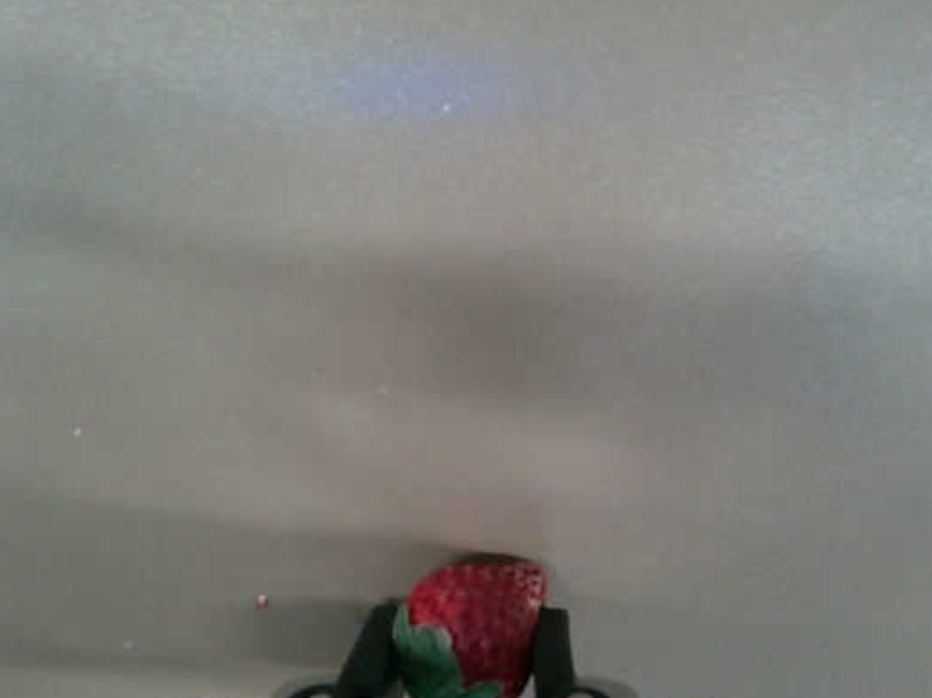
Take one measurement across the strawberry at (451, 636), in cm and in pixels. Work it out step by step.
Physical size: about 2.8 cm
Edges: (394, 625), (530, 652)
Apparent size = sqrt((530 - 394)^2 + (652 - 625)^2) = 139 px
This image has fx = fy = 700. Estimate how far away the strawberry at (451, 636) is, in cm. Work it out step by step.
Distance = focal length * physical size / apparent size = 700 * 2.8 / 139 = 14.1 cm
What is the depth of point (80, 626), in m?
0.155
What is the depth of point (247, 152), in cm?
12.8
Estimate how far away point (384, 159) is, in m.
0.131
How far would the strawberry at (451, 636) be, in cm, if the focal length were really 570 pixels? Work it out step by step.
Distance = focal length * physical size / apparent size = 570 * 2.8 / 139 = 11.5 cm
